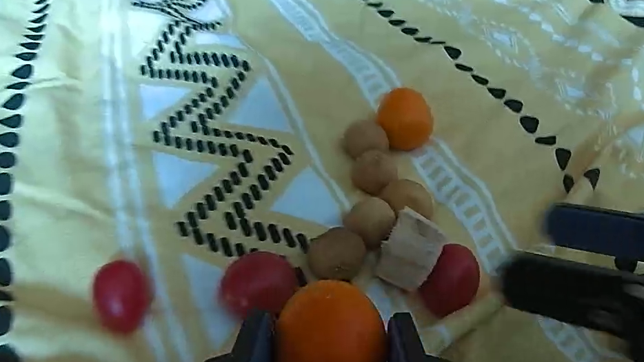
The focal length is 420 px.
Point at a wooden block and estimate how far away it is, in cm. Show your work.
Position in the image: (408, 251)
Opposite edges: (391, 285), (429, 219)
Span in pixels = √((429 - 391)² + (285 - 219)²) = 76 px
Actual span ≈ 3.3 cm
Distance from the camera = focal length · actual span / span in pixels = 420 · 3.3 / 76 = 18.2 cm
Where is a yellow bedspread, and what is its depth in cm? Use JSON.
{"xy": [60, 103], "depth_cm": 22.2}
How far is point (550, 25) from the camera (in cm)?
40.1
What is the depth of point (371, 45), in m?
0.310
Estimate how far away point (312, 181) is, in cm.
21.7
